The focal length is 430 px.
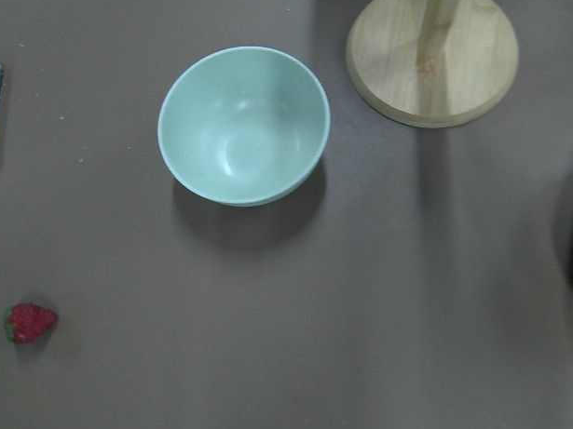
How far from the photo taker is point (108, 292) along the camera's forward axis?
36.1cm

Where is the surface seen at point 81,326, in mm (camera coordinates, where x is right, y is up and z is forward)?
(-169, -92, 356)

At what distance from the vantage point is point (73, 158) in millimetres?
402

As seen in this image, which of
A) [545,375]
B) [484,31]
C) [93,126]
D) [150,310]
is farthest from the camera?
[93,126]

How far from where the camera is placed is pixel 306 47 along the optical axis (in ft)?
1.335

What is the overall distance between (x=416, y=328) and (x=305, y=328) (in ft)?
0.275

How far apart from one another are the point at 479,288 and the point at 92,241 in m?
0.321

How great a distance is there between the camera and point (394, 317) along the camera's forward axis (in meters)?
0.328

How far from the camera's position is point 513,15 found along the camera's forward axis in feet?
1.283

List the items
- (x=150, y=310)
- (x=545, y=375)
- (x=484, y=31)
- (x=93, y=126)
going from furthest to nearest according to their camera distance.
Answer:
(x=93, y=126), (x=484, y=31), (x=150, y=310), (x=545, y=375)

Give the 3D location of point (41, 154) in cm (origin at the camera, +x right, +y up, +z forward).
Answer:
(-23.1, 5.6, 40.8)

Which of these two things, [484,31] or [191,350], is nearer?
[191,350]

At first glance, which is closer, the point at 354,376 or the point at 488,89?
the point at 354,376

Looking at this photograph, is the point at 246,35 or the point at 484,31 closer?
the point at 484,31

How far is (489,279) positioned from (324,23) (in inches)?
10.82

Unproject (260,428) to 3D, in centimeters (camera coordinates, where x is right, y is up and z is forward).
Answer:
(-1.9, -15.8, 31.6)

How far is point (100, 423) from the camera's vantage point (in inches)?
13.04

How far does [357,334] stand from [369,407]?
5.1cm

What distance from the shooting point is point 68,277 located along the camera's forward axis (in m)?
0.369

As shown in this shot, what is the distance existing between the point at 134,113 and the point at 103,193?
0.265ft

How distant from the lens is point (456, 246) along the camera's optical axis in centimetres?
33.7

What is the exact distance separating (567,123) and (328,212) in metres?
0.212

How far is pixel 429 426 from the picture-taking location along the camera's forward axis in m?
0.303
